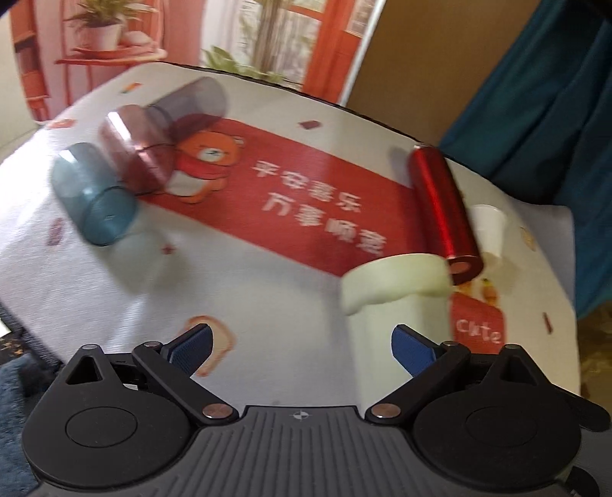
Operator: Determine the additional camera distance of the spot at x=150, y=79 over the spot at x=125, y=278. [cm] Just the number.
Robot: 17.1
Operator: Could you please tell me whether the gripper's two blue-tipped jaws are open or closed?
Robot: The gripper's jaws are open, with a gap between them.
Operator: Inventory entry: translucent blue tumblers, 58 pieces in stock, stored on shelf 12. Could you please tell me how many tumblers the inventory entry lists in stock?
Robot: 58 pieces
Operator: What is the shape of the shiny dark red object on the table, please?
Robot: A long cylinder
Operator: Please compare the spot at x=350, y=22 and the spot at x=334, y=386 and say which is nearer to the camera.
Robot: spot at x=334, y=386
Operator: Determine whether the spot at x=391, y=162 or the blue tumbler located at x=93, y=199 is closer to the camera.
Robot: blue tumbler located at x=93, y=199
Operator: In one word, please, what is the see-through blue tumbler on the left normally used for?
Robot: Drinking
